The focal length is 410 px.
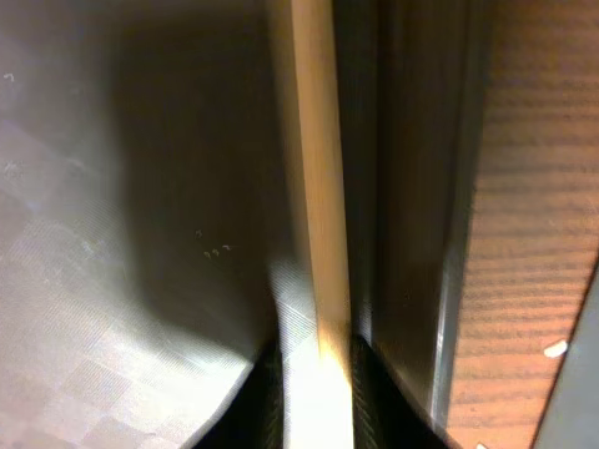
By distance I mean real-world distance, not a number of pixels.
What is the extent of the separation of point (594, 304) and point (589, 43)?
6.5cm

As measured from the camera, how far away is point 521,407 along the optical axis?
4.64 inches

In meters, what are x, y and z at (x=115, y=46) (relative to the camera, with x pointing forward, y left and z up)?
(0.072, 0.032, 0.031)

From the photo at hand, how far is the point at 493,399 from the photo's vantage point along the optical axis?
0.116 meters

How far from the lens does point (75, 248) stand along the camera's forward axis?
85 millimetres

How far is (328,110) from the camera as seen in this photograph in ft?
0.251

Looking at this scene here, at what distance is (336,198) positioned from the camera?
0.273 ft

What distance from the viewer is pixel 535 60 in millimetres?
79

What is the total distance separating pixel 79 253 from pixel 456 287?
0.086 meters

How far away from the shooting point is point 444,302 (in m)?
0.100

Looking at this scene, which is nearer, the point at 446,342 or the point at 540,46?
the point at 540,46

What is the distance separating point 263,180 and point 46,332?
6.0 cm

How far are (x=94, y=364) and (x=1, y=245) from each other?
0.034 m

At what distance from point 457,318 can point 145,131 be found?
0.085 meters

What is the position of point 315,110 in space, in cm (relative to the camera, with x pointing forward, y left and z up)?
(7.6, -0.3, 2.1)

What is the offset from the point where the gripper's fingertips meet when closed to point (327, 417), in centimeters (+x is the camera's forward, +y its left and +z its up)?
(1.3, -0.3, -1.7)

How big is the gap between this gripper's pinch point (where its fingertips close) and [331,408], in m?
0.018

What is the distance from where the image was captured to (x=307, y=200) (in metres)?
0.083

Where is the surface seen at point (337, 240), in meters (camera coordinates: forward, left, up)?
(0.087, -0.008, -0.003)

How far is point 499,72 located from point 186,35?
61 millimetres

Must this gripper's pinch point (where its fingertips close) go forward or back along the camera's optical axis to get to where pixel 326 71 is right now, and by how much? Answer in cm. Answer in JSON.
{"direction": "back", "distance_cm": 2.1}

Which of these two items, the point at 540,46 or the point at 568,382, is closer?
the point at 540,46

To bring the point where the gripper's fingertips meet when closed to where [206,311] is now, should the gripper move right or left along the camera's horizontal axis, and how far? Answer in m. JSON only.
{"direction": "left", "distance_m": 0.026}

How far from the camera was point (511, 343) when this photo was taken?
0.355 ft
